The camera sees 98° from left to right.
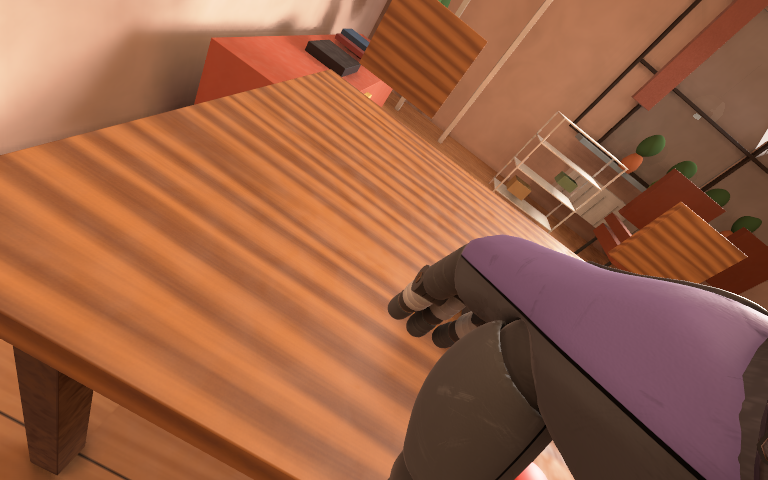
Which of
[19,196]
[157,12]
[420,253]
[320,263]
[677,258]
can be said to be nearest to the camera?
[19,196]

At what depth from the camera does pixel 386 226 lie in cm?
59.4

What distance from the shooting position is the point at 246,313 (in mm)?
340

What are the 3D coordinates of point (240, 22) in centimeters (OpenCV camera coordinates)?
(-72.0, -109.1, 169.1)

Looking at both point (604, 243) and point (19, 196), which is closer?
point (19, 196)

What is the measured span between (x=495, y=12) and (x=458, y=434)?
4.348m

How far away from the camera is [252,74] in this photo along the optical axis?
1.248 metres

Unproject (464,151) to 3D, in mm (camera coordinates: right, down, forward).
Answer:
(991, -1089, 4149)

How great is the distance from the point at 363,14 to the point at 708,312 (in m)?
3.896

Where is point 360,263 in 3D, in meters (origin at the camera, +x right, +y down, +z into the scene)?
(-0.034, 0.034, 0.489)

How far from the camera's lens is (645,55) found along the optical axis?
11.034 ft

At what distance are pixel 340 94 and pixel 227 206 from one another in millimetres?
604

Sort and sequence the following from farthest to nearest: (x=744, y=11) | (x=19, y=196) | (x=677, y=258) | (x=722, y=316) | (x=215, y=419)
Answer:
(x=744, y=11) → (x=677, y=258) → (x=19, y=196) → (x=215, y=419) → (x=722, y=316)

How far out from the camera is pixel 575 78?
3641 mm

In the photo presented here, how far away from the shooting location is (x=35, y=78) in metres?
1.006

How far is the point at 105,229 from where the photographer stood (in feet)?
1.044

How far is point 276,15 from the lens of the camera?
1938mm

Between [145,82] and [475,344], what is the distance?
1780mm

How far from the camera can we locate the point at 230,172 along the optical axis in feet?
1.526

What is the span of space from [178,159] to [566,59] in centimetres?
424.2

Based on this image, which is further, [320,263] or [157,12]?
[157,12]

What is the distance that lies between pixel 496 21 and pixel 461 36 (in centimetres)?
281.2

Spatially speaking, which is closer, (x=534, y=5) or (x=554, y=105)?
(x=534, y=5)
